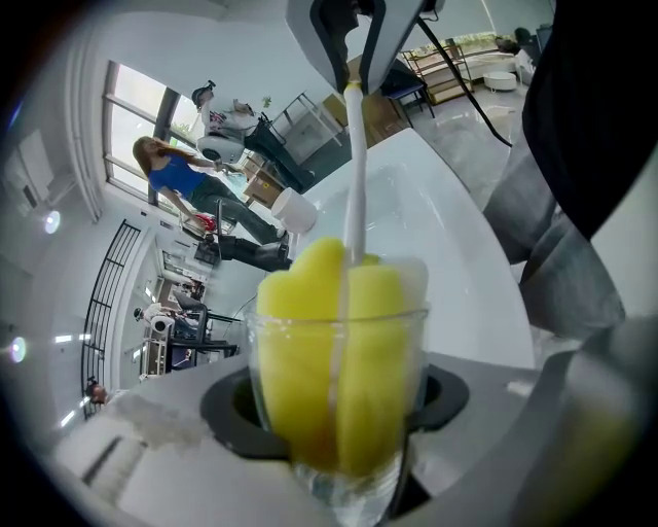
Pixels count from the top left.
Say which is more distant from the camera: the spot at (449, 317) or the spot at (236, 271).
Answer: the spot at (236, 271)
What's the camera's distance to the spot at (226, 350)? Report lengths in cm. Round it.
Answer: approximately 149 cm
what is distance of the spot at (239, 344) to the camera
Report lengths in cm. Round it.
Answer: approximately 146 cm
Checking: how far is the spot at (464, 325) from the spot at (239, 344)? Report lengths in cm. Round it.
Answer: approximately 193 cm
What's the range from the camera to the spot at (327, 215)? Report lengths in cm. Round it.
Answer: approximately 36 cm
Depth of the spot at (448, 297) from the viewer? Report lengths in cm. Round it.
Answer: approximately 17 cm
Estimate depth: the spot at (464, 325). Report lengths in cm. Round it.
Answer: approximately 15 cm
what is distance between the spot at (449, 317) and the spot at (327, 215)
Report lengths in cm. Round it.
Answer: approximately 32 cm
